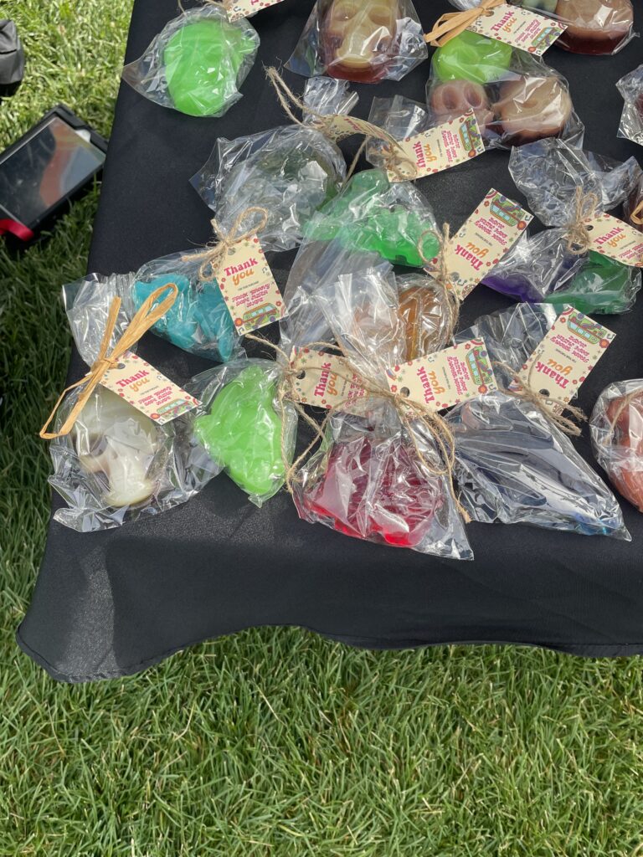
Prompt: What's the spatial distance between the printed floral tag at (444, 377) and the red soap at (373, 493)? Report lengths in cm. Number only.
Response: 7.9

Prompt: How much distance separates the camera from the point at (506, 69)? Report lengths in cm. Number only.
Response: 72.0

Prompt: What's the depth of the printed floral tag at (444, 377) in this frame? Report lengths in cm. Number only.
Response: 64.3

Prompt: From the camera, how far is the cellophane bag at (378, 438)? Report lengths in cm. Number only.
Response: 65.2

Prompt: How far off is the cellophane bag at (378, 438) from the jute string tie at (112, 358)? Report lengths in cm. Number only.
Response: 16.2

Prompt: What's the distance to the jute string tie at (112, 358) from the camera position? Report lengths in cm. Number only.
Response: 64.7

